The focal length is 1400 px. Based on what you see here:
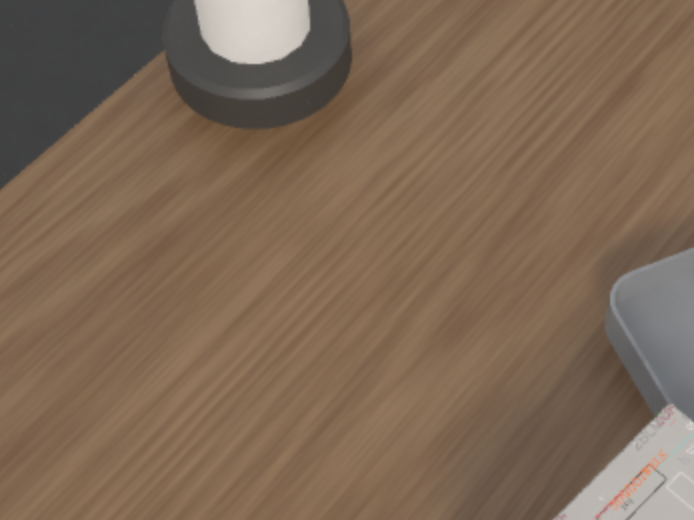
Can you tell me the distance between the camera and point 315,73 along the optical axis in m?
0.809

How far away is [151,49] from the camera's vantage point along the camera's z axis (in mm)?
2033

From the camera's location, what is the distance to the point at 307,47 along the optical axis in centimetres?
81.9

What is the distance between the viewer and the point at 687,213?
0.782 m
